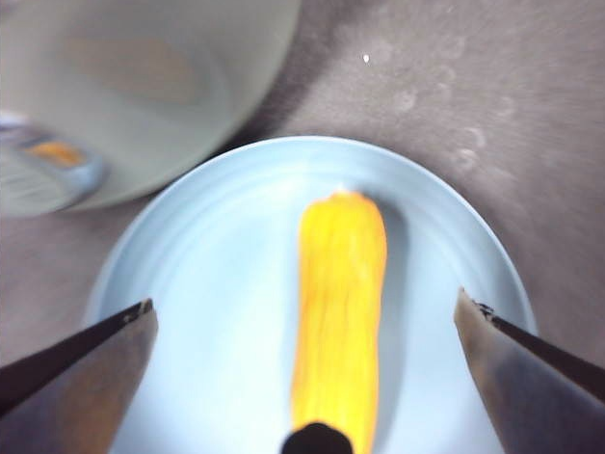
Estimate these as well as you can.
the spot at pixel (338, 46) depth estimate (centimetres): 25.0
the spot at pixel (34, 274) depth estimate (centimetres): 25.7
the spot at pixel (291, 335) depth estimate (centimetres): 21.3
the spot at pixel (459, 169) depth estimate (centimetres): 22.0
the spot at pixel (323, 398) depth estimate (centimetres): 17.4
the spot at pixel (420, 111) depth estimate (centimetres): 23.1
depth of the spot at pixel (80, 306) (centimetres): 24.6
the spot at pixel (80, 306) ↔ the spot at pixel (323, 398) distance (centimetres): 15.3
